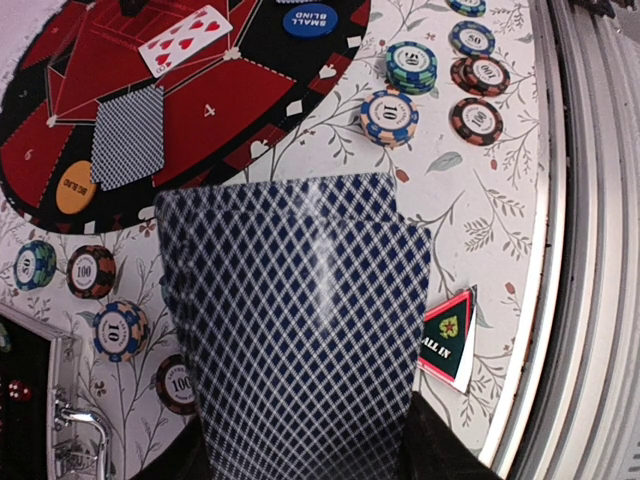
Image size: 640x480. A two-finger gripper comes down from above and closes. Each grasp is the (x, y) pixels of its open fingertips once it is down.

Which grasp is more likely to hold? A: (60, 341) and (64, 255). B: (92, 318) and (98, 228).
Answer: B

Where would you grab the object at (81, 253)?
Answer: [[87, 312], [103, 231]]

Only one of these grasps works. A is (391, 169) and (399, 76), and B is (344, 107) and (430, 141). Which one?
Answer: B

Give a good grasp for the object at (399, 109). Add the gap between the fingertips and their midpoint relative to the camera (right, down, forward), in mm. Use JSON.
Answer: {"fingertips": [[345, 114], [429, 131]], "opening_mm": 60, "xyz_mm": [49, -78, 226]}

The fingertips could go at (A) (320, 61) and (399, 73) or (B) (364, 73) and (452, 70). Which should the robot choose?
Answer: B

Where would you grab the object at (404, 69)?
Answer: [[371, 62], [449, 81]]

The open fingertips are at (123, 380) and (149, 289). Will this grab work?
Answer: Yes

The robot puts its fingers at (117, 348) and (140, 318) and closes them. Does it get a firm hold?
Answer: No

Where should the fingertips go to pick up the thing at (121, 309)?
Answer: [[125, 287], [129, 375]]

